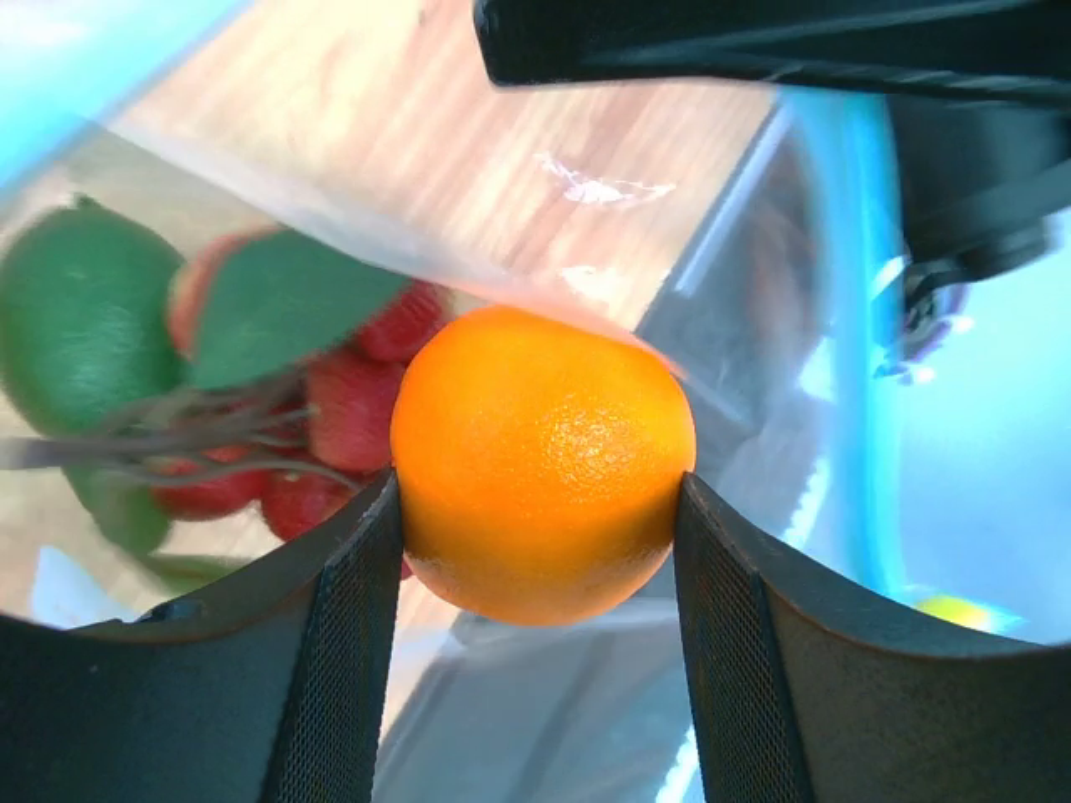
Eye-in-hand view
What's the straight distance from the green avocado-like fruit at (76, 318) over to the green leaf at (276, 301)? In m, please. 0.090
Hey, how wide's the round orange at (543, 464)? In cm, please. 6.0
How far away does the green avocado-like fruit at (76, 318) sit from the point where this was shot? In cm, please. 20.0
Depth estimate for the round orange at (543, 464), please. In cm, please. 12.0
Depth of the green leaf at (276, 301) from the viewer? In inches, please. 6.2
